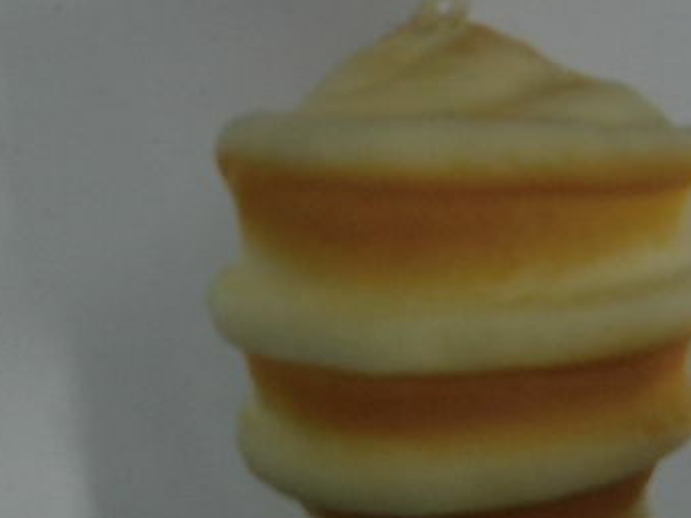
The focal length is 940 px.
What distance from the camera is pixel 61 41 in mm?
149

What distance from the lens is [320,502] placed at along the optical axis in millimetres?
102

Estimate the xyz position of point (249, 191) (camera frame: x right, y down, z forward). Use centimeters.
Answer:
(-1.0, -0.7, 10.0)

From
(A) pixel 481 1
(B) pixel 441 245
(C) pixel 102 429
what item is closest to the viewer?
(B) pixel 441 245

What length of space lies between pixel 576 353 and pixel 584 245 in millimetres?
11

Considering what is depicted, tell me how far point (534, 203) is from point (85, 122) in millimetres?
90

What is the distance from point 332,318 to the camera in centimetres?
9.4

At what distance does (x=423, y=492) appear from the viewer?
0.313ft

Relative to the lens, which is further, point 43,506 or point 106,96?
point 43,506

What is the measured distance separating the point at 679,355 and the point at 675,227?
0.61 inches

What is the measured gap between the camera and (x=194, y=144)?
6.22 inches

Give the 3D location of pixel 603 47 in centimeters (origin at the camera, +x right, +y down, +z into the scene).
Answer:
(4.3, -3.5, 15.4)

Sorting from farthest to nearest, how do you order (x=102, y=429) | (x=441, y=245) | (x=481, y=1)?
(x=102, y=429), (x=481, y=1), (x=441, y=245)

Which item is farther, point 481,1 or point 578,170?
point 481,1

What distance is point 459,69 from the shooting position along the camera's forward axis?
0.343 feet

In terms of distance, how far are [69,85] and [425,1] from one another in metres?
0.06

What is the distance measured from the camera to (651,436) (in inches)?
3.96

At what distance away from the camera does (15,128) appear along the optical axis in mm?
155

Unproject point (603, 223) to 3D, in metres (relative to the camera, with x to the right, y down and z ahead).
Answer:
(0.027, -0.004, 0.096)

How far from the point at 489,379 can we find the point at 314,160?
0.091 feet

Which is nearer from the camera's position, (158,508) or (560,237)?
(560,237)

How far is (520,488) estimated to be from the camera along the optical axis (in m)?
0.10

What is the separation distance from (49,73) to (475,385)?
0.09 metres
